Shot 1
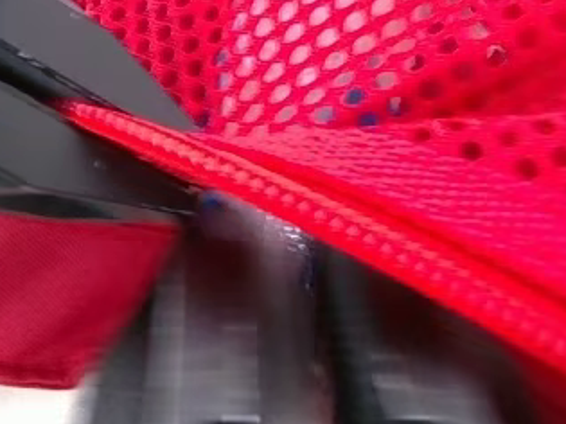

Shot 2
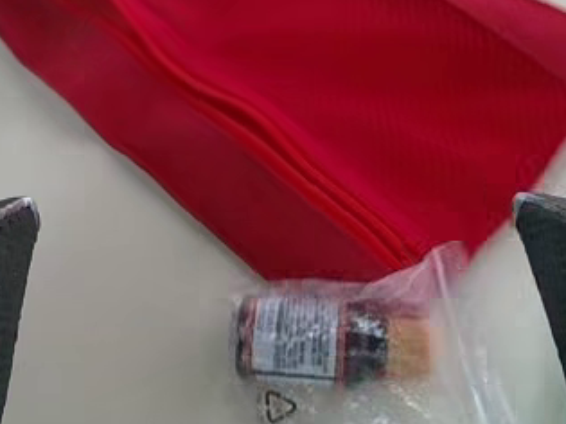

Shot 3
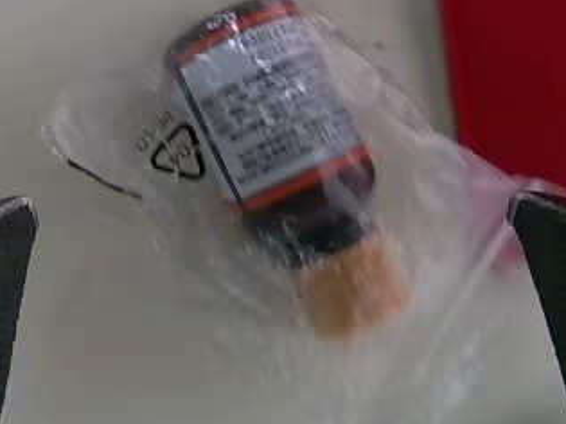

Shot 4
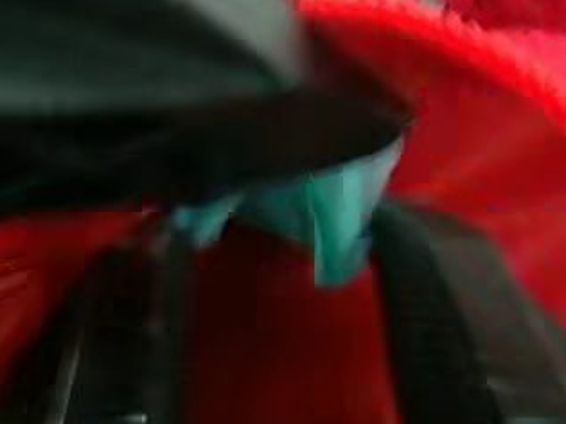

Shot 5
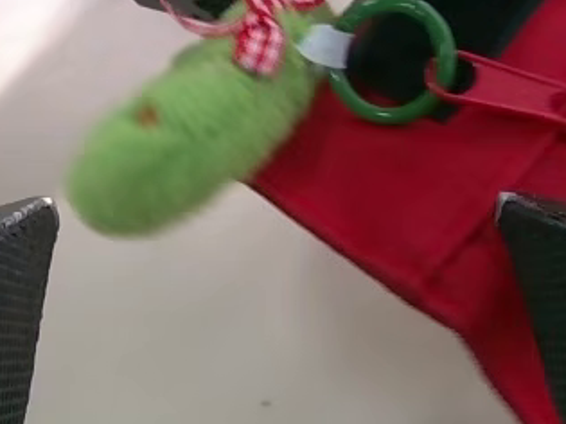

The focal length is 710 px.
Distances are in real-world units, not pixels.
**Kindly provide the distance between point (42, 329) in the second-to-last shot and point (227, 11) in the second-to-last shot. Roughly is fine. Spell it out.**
Four centimetres

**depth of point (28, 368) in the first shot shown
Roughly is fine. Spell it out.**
Thirteen centimetres

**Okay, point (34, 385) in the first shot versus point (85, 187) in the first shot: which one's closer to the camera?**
Point (85, 187) in the first shot

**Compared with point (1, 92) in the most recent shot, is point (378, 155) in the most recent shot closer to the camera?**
Yes

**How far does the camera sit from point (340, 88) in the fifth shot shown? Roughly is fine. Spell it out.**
Fourteen centimetres

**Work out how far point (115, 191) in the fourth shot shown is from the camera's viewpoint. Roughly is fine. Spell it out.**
Six centimetres

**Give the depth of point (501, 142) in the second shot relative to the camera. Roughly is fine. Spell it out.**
Twenty-nine centimetres

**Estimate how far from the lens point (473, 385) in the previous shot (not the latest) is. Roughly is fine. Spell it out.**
Six centimetres

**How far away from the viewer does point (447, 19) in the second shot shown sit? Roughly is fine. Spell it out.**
Thirty-one centimetres

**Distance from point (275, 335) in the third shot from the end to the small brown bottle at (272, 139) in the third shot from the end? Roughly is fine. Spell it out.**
Four centimetres

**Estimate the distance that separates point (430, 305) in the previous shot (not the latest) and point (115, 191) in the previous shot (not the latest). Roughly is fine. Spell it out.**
Three centimetres

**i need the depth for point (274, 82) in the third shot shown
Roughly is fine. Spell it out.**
Thirteen centimetres

